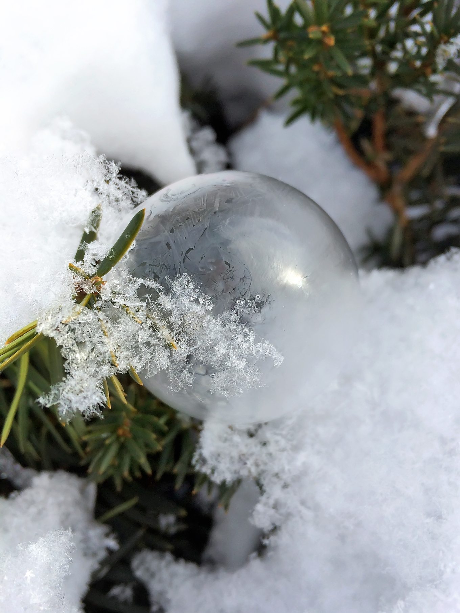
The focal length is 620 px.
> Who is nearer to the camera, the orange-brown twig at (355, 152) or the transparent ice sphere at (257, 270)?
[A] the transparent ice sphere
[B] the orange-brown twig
[A]
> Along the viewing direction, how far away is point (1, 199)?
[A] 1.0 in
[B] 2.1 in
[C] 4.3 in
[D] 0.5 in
[C]
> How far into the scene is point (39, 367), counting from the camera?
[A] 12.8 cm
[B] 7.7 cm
[A]
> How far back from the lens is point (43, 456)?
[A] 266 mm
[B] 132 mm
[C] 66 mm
[B]
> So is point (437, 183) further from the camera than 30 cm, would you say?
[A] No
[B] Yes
[A]
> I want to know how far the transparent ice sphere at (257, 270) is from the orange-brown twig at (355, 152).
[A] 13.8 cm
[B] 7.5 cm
[B]
